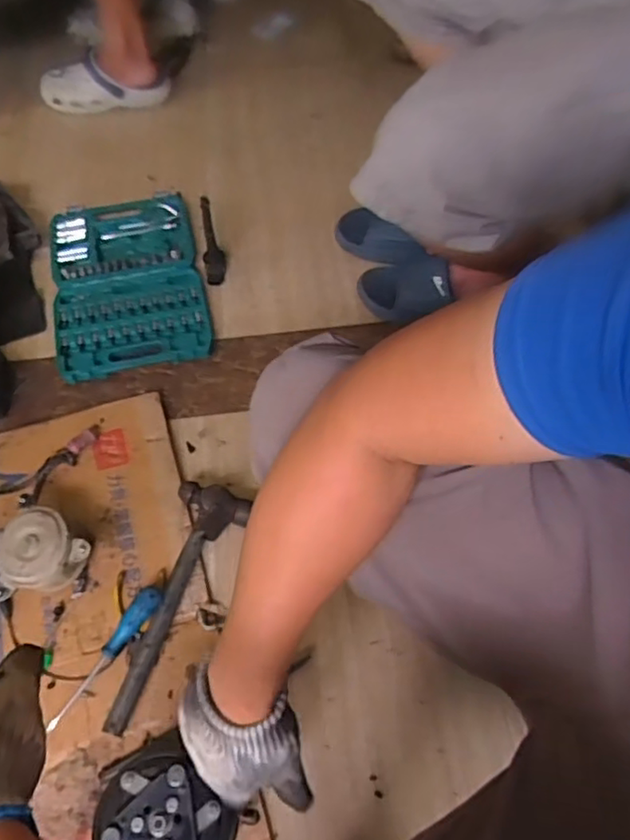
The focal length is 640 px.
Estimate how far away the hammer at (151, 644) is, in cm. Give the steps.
Edge pixels: (198, 484), (117, 736)
Physical size parallel to the image plane ≈ 34.3 cm
Size in the image = sqrt((198 - 117)^2 + (736 - 484)^2) = 265 px
Distance = focal length * physical size / size in the image = 640 * 34.3 / 265 = 82.8 cm
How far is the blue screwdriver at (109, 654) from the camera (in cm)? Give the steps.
Edge pixels: (156, 585), (49, 733)
Physical size parallel to the image plane ≈ 22.6 cm
Size in the image = sqrt((156 - 49)^2 + (733 - 585)^2) = 183 px
Distance = focal length * physical size / size in the image = 640 * 22.6 / 183 = 79.0 cm
